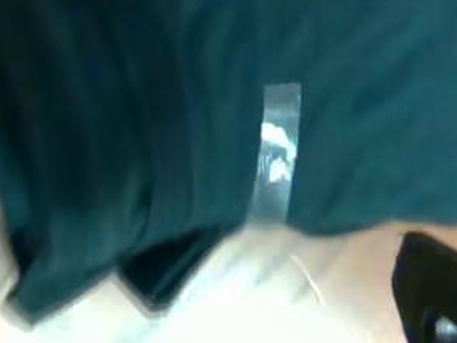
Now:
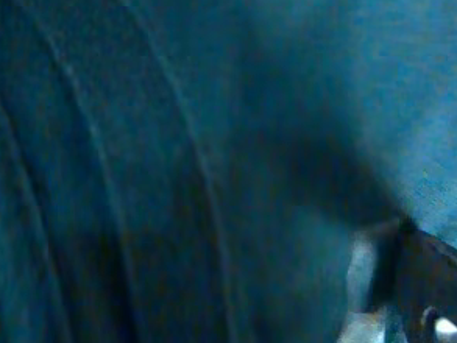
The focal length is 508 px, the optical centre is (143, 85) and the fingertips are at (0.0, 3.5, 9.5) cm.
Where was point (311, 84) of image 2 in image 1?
[233, 10]
